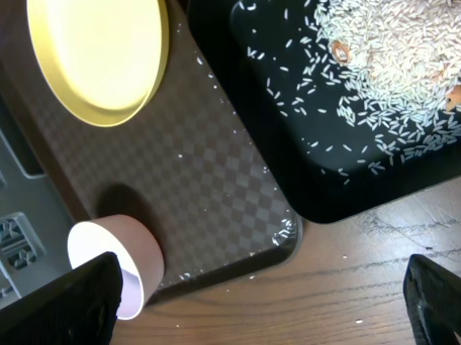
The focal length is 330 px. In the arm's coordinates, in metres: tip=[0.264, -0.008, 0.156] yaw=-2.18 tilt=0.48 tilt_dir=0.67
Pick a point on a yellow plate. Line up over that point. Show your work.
Yellow plate: pixel (96, 20)
Spot straight below the gripper: (363, 151)
Offset right in the image ~ -0.262 m
Offset up in the image ~ 0.100 m
Image right, in the arm's axes = (cos(yaw), sin(yaw)) = (cos(-2.18), sin(-2.18)) = (-0.572, -0.820)
Image up, in the arm's axes = (-sin(yaw), cos(yaw)) = (0.820, -0.572)
Move = offset right * image right + offset up * image up = -0.262 * (-0.572, -0.820) + 0.100 * (0.820, -0.572) = (0.232, 0.158) m
Target = tip + move = (0.264, -0.008) + (0.232, 0.158) = (0.496, 0.150) m
Distance to move = sqrt(0.232**2 + 0.158**2) = 0.281 m
Lined up to begin with (within 0.02 m)? 0.281 >= 0.02, so no
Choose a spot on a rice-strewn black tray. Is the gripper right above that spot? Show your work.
Rice-strewn black tray: pixel (326, 200)
Spot straight below the gripper: (363, 151)
Offset right in the image ~ -0.023 m
Offset up in the image ~ -0.039 m
Image right, in the arm's axes = (cos(yaw), sin(yaw)) = (cos(-2.18), sin(-2.18)) = (-0.572, -0.820)
Image up, in the arm's axes = (-sin(yaw), cos(yaw)) = (0.820, -0.572)
Move = offset right * image right + offset up * image up = -0.023 * (-0.572, -0.820) + (-0.039) * (0.820, -0.572) = (-0.019, 0.041) m
Target = tip + move = (0.264, -0.008) + (-0.019, 0.041) = (0.245, 0.033) m
Distance to move = sqrt((-0.019)**2 + 0.041**2) = 0.045 m
Lined up (within 0.02 m)? 0.045 >= 0.02, so no
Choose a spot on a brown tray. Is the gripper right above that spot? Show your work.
Brown tray: pixel (171, 169)
Spot straight below the gripper: (363, 151)
Offset right in the image ~ -0.184 m
Offset up in the image ~ -0.043 m
Image right, in the arm's axes = (cos(yaw), sin(yaw)) = (cos(-2.18), sin(-2.18)) = (-0.572, -0.820)
Image up, in the arm's axes = (-sin(yaw), cos(yaw)) = (0.820, -0.572)
Move = offset right * image right + offset up * image up = -0.184 * (-0.572, -0.820) + (-0.043) * (0.820, -0.572) = (0.070, 0.175) m
Target = tip + move = (0.264, -0.008) + (0.070, 0.175) = (0.334, 0.167) m
Distance to move = sqrt(0.070**2 + 0.175**2) = 0.188 m
Lined up (within 0.02 m)? 0.188 >= 0.02, so no
